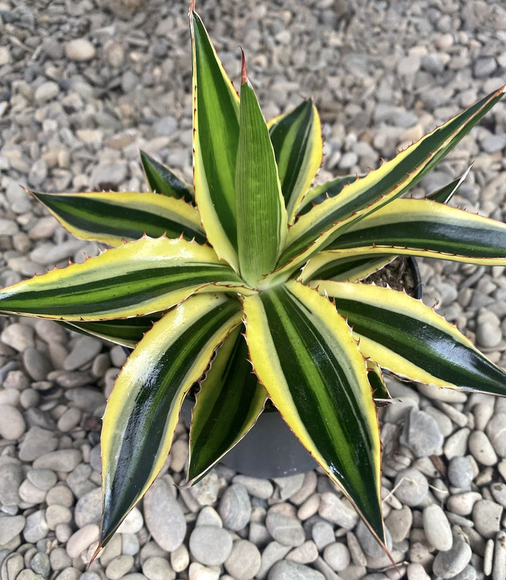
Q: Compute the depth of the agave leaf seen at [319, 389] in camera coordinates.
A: The camera is 43.8 cm from the agave leaf seen at [319, 389].
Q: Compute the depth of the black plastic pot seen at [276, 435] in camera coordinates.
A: The camera is 55.1 cm from the black plastic pot seen at [276, 435].
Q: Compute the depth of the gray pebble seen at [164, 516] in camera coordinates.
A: The camera is 59.7 cm from the gray pebble seen at [164, 516].
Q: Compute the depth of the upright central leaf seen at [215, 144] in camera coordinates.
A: The camera is 49.5 cm from the upright central leaf seen at [215, 144].
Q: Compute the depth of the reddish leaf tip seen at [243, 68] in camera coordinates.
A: The camera is 40.7 cm from the reddish leaf tip seen at [243, 68].
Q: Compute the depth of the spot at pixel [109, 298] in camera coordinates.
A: The camera is 46.2 cm from the spot at pixel [109, 298].
